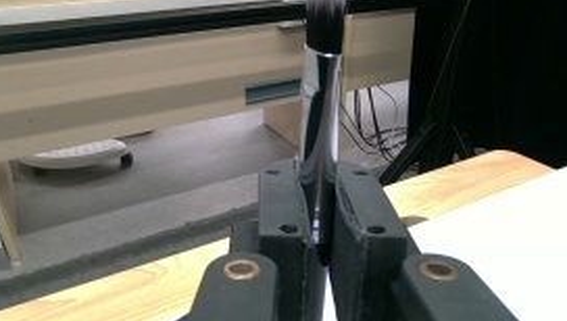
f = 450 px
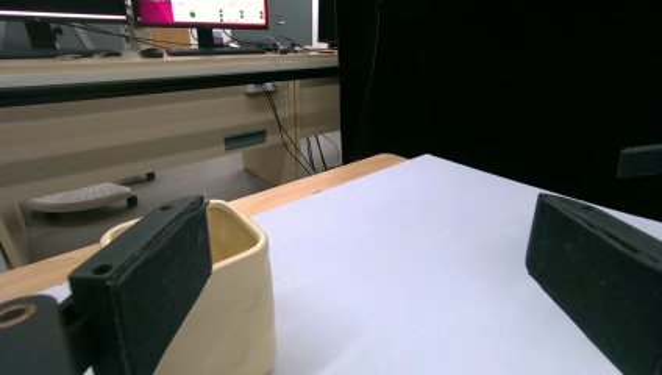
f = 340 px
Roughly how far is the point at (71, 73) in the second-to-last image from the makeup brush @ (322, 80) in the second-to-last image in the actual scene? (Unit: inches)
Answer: 51.1 inches
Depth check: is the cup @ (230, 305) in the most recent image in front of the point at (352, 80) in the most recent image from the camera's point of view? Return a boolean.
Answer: true
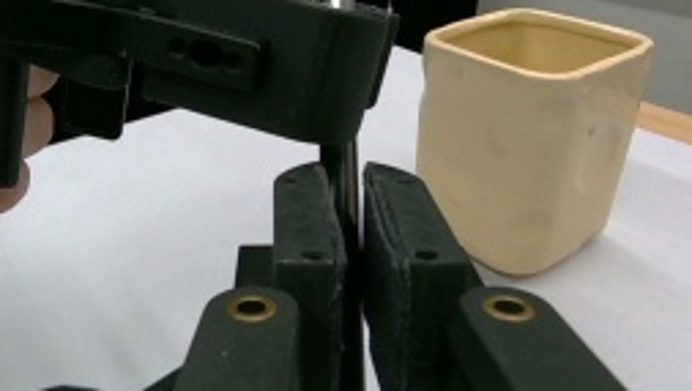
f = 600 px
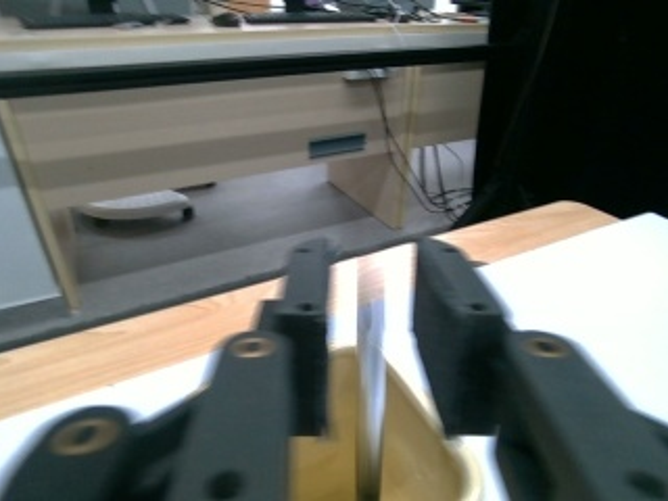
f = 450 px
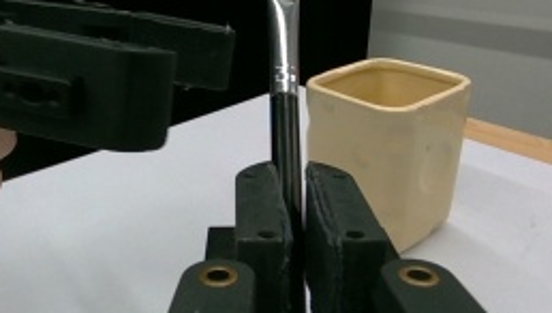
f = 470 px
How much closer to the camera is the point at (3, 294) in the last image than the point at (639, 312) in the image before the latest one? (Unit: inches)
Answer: 3.6 inches
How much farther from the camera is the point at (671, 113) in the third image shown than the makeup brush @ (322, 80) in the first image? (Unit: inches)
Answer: 17.0 inches
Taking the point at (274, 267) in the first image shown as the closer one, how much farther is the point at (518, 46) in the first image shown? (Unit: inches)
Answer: 55.0 inches
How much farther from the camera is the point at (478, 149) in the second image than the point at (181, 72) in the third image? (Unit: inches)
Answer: 51.0 inches
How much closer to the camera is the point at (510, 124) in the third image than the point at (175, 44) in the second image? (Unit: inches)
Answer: 57.7 inches
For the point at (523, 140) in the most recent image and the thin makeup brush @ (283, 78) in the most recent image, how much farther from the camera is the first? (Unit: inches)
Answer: 15.9 inches
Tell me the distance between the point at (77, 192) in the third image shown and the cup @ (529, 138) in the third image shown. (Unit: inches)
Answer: 10.9 inches
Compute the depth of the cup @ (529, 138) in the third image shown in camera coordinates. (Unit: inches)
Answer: 10.2 inches
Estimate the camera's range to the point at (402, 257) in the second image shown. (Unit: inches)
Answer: 14.5 inches
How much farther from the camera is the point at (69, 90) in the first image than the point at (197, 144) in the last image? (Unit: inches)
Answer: 29.6 inches
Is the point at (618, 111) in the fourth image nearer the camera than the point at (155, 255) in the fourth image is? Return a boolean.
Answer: true
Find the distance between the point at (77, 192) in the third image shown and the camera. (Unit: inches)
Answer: 14.7 inches
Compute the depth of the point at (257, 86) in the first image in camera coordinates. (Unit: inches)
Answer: 60.4 inches
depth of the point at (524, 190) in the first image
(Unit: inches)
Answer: 20.2 inches
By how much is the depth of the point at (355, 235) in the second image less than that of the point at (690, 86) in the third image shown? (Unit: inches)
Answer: 40.3 inches
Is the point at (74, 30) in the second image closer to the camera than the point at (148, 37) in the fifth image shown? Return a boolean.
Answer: false
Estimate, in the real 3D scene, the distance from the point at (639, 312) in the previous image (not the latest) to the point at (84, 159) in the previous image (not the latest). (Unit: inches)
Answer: 50.2 inches
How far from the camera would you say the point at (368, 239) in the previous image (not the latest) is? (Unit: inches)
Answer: 69.8 inches
